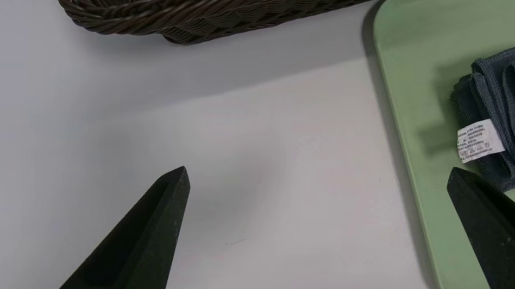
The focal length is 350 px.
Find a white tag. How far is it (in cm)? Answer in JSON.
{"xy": [480, 143], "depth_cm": 25.0}
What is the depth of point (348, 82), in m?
0.298
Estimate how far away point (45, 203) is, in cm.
30.9
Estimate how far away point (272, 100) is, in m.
0.301
